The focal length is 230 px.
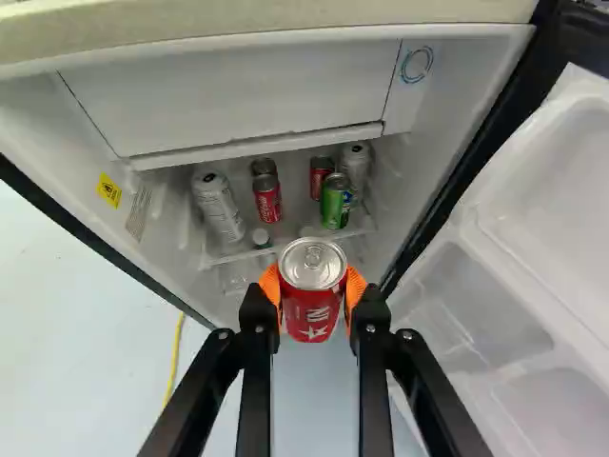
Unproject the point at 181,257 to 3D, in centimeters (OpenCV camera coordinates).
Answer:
(-22.6, 3.5, 38.9)

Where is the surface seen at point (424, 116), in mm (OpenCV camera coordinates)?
(150, -162, 303)

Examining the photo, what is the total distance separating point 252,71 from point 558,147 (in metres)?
0.27

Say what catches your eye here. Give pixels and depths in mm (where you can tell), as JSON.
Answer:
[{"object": "green can", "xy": [335, 202], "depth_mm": 455}, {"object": "red can", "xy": [313, 308], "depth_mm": 182}, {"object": "fridge", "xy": [239, 95], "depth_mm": 236}, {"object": "clear shelf", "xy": [249, 249]}]

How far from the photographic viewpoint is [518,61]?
0.634 feet

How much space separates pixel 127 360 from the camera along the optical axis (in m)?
0.69

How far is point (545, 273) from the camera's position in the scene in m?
0.21

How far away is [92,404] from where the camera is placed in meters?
0.62

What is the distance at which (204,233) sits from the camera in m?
0.49

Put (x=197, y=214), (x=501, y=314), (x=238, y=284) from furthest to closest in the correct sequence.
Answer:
(x=238, y=284)
(x=197, y=214)
(x=501, y=314)

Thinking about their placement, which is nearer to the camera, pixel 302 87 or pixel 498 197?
pixel 498 197

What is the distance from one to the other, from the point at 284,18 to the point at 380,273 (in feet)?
1.70

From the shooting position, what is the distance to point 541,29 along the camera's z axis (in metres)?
0.17

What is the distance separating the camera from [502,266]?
0.725 feet

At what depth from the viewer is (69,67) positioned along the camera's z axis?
13.1cm

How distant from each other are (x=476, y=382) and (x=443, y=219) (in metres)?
0.23

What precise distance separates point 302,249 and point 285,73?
7.17 inches

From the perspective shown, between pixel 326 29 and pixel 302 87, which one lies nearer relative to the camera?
pixel 326 29
